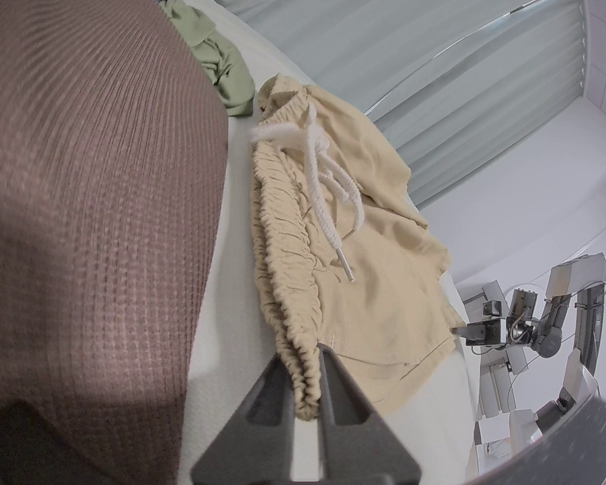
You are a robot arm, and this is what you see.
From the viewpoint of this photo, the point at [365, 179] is 17.7 centimetres away.
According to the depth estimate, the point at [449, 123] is 123.2 centimetres from the camera.
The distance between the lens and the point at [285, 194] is 11.0 centimetres.
